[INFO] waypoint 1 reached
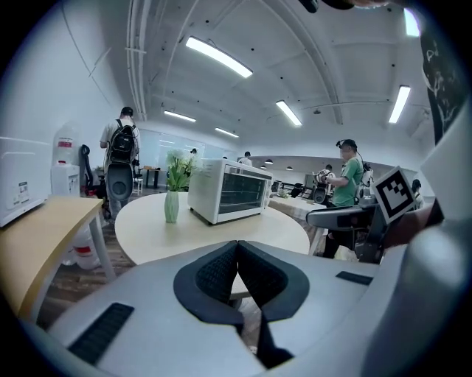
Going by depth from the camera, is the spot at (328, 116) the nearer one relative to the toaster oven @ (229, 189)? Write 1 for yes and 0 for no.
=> 0
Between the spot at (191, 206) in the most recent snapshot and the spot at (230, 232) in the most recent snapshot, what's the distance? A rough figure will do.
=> 27 cm.
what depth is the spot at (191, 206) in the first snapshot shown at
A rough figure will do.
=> 57 cm.
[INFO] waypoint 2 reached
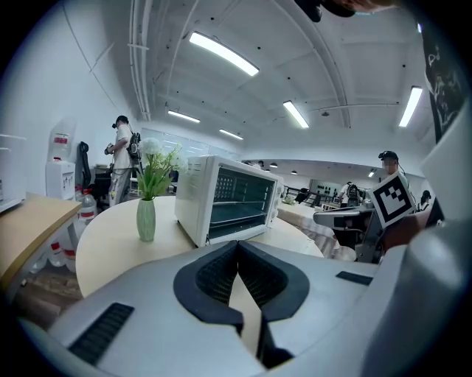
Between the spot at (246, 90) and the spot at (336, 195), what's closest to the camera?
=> The spot at (246, 90).
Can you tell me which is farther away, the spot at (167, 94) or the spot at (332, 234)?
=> The spot at (167, 94).
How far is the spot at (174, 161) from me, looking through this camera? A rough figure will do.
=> 27 cm.
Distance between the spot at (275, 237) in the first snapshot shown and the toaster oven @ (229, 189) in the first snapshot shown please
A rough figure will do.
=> 29 cm.
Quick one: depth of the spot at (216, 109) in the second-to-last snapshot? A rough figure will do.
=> 458 cm.
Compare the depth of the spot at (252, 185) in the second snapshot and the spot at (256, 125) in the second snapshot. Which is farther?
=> The spot at (256, 125) in the second snapshot.
